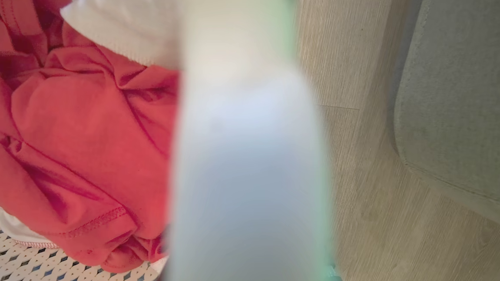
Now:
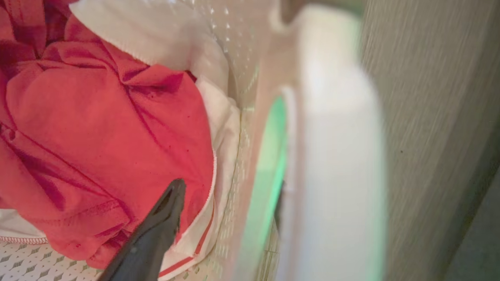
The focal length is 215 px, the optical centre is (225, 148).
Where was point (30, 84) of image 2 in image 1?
moved
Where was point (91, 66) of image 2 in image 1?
moved
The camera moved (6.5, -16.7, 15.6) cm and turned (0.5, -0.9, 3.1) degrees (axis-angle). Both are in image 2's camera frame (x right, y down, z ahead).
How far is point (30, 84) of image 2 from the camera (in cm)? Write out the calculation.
In image 1: it moved, so can't triangulate
Estimated depth ≈ 13.8 cm
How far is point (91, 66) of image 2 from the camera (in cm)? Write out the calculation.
In image 1: it moved, so can't triangulate
Estimated depth ≈ 14.3 cm
